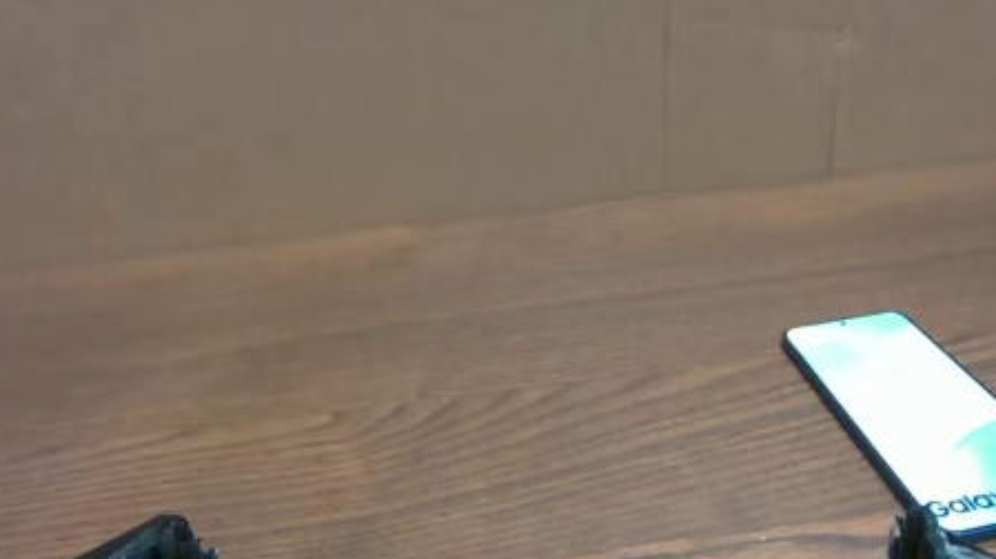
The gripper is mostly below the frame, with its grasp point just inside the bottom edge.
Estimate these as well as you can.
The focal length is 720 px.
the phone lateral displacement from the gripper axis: right: 182mm
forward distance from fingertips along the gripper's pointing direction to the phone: 184mm
